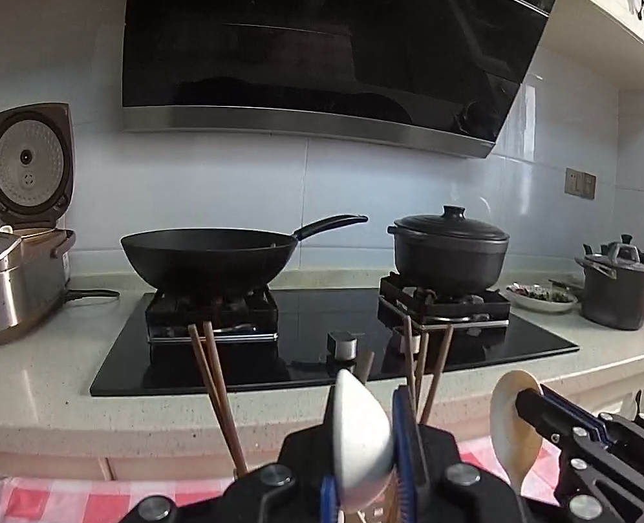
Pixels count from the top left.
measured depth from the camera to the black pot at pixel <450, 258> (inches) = 26.9
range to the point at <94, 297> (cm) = 79.4
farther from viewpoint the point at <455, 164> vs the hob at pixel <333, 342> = point at <455, 164>
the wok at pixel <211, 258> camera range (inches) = 21.5
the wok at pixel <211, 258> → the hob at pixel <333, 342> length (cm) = 20.8
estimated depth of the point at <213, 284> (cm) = 58.9
